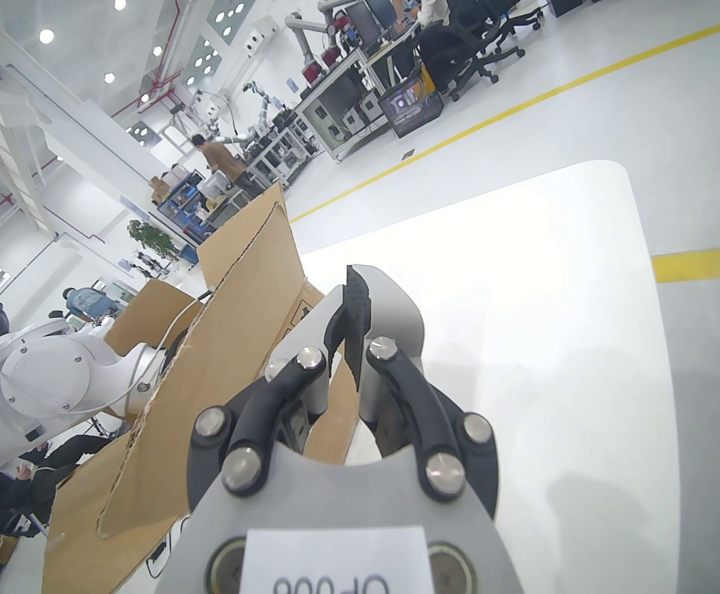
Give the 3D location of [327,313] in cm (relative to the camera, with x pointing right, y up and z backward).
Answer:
(-1.4, -0.7, -10.7)

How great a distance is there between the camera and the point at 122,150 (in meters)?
4.031

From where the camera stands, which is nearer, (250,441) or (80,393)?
(250,441)

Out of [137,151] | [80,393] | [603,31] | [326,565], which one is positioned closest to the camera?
[326,565]

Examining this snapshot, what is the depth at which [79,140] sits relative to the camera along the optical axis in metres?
3.581

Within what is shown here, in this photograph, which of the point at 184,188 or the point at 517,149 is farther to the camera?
the point at 184,188

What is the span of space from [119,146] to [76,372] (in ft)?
19.229

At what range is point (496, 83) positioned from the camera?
2424 mm

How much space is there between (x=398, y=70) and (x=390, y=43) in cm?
28.5

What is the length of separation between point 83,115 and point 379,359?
618.3 cm

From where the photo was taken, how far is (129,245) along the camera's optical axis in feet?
16.713

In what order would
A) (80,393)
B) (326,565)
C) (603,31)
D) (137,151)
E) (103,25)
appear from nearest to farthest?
(326,565)
(80,393)
(603,31)
(103,25)
(137,151)

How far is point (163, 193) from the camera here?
436.0cm

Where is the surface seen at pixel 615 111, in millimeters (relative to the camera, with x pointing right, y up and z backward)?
(1388, 1002, -1367)

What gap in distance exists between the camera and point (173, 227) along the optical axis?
4643 millimetres

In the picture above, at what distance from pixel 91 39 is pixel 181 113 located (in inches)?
73.85

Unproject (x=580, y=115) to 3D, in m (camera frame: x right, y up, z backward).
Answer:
(1.309, 1.074, -1.523)

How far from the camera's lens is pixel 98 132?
3.752 m

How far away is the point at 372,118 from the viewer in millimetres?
3297

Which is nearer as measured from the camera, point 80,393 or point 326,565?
point 326,565

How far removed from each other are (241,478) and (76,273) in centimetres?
721.0

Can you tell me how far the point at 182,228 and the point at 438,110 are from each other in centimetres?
462.7

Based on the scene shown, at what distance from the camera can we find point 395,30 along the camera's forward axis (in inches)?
85.28
